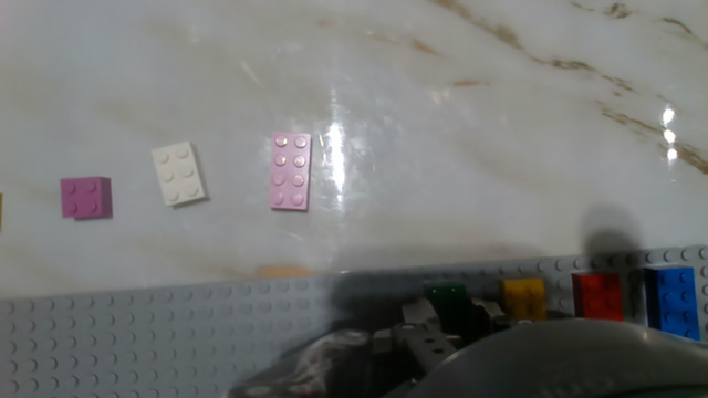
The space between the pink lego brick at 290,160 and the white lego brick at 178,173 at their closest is 26 mm.
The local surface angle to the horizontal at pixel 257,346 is 1 degree.
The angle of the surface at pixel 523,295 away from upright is 88 degrees.
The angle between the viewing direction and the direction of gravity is 4 degrees.
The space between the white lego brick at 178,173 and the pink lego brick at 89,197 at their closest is 20 mm.
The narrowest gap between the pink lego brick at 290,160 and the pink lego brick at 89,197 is 65 mm.
